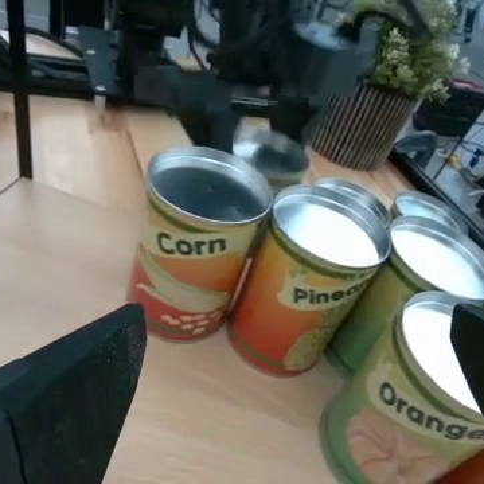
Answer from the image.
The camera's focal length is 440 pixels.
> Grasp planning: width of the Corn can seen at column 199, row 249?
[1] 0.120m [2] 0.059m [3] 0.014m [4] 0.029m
[2]
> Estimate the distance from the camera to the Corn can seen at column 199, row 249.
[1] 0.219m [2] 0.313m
[1]
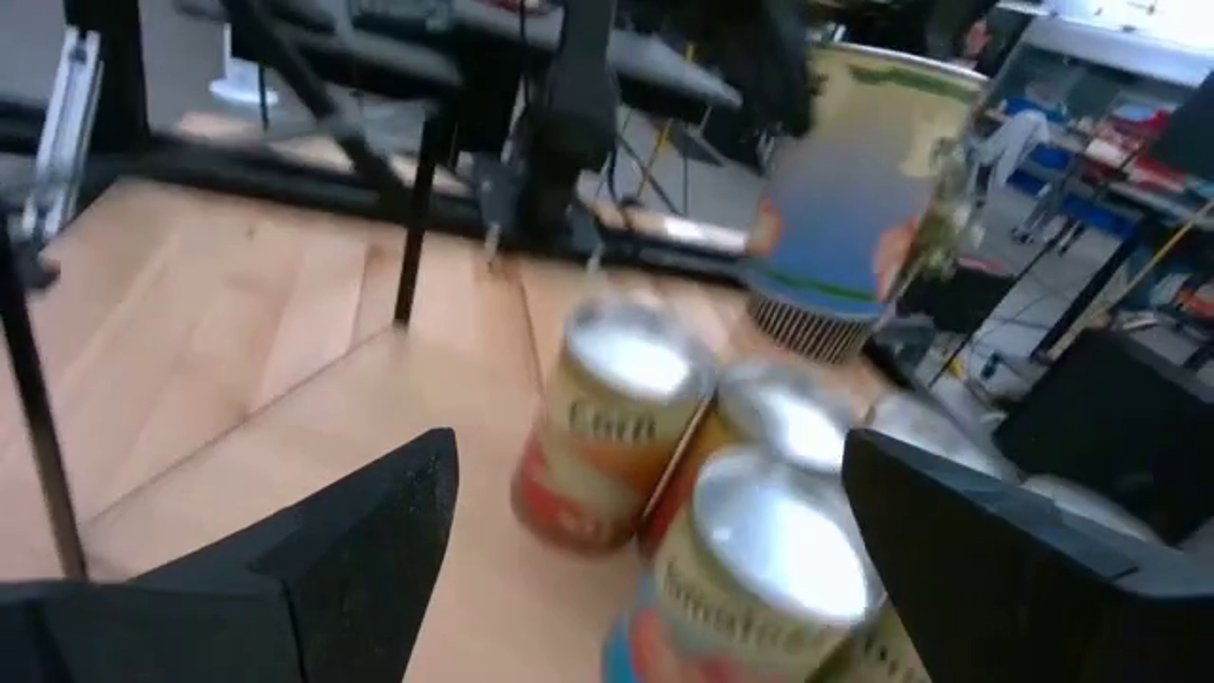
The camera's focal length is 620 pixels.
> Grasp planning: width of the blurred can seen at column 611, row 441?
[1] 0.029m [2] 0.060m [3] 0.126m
[2]
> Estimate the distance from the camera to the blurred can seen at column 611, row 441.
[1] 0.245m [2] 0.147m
[1]
